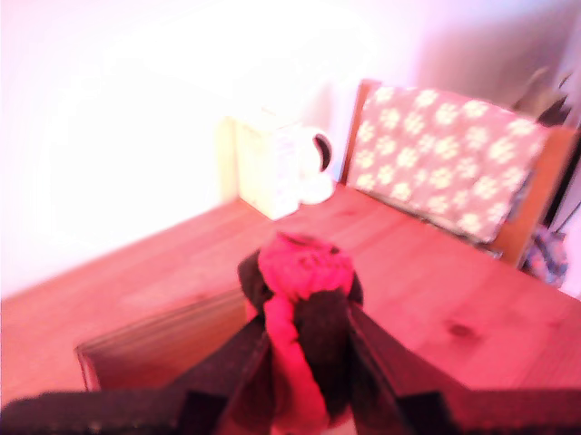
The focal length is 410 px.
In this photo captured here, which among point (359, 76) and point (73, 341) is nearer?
point (73, 341)

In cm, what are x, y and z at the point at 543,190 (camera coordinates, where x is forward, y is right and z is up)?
(55.1, 33.4, 4.1)

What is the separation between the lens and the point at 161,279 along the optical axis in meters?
0.48

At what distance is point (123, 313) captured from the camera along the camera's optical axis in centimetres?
44.4

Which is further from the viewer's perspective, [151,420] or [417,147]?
[417,147]

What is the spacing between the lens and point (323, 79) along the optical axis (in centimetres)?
68.0

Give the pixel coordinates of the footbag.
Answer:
(304, 273)

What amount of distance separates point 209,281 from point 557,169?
465 mm

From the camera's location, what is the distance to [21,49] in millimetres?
400

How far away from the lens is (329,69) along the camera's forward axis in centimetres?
68.0

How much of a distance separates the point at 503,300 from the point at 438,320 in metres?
0.09

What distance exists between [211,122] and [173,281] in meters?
0.23

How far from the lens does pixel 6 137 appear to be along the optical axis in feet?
1.39

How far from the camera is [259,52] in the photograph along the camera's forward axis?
57.9cm

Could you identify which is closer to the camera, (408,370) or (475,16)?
(408,370)

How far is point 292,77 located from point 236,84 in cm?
10.4

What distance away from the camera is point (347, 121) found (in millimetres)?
761

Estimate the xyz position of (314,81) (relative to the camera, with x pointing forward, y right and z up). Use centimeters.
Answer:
(66.9, 3.5, 22.9)
